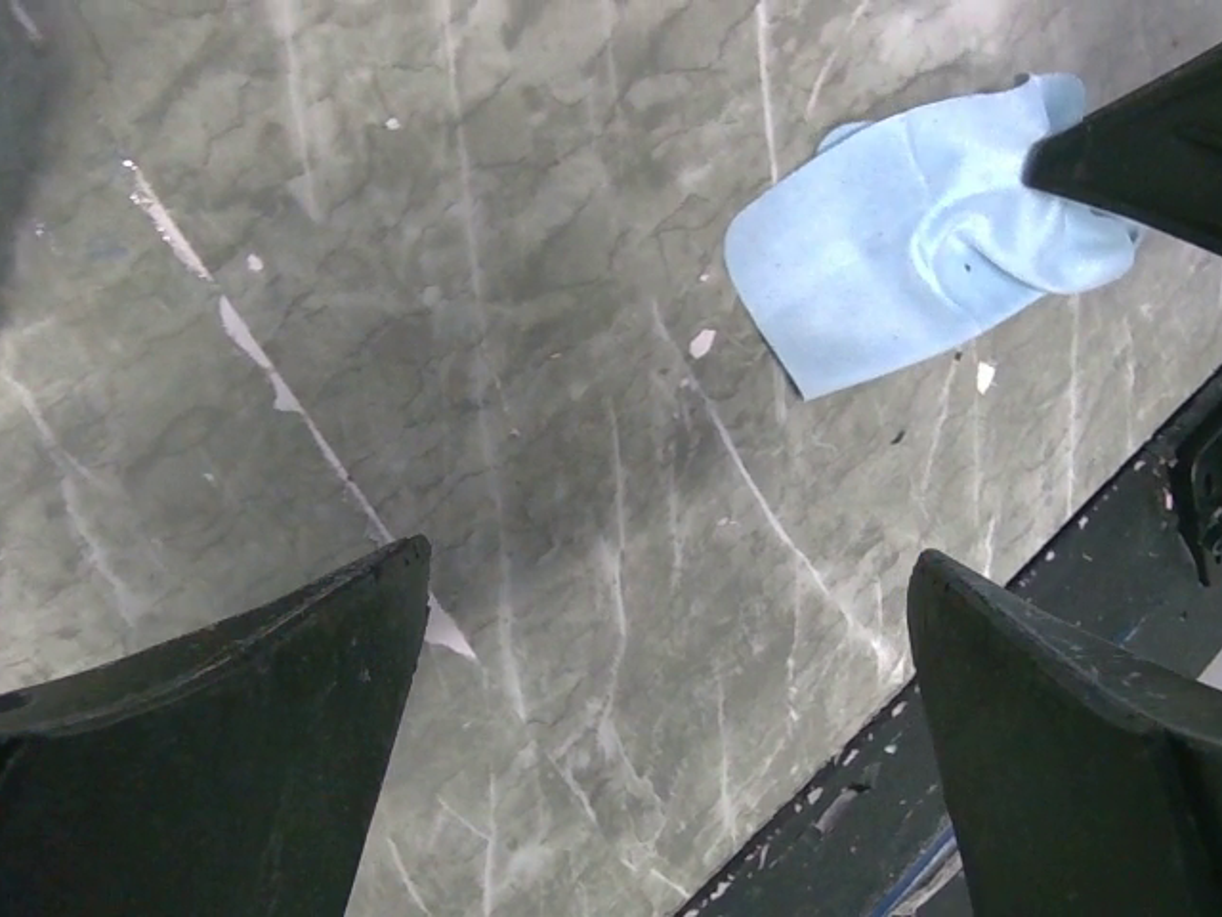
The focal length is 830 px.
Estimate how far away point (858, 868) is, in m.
0.264
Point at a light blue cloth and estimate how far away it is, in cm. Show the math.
Pixel: (900, 247)
Edges: (882, 121), (970, 337)
Size in pixels = sqrt((970 - 882)^2 + (337 - 121)^2) = 233 px
Actual size ≈ 6.7 cm
Distance = focal length * actual size / size in pixels = 830 * 6.7 / 233 = 23.9 cm
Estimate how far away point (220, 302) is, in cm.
14.4
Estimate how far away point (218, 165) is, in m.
0.141
